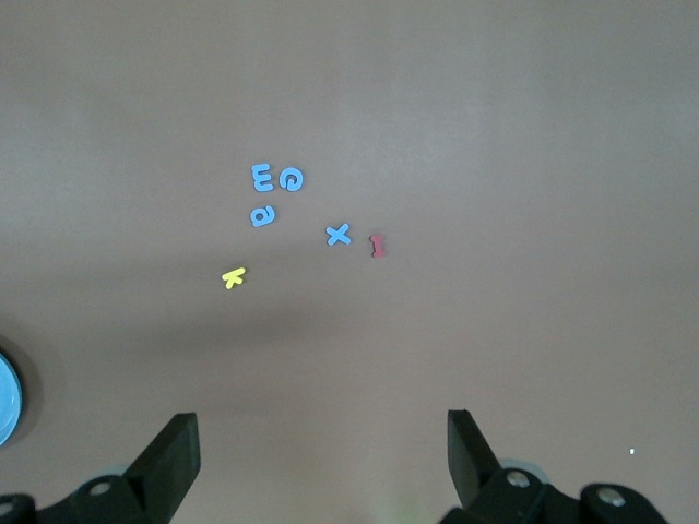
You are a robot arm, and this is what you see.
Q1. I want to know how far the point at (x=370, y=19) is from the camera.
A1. It's roughly 55.1 centimetres from the lens.

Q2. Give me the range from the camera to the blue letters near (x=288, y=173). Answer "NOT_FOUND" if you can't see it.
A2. That's 57.9 centimetres.

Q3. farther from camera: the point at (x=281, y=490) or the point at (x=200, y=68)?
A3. I'd go with the point at (x=281, y=490).

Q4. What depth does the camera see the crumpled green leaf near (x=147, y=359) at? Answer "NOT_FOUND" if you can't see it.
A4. NOT_FOUND

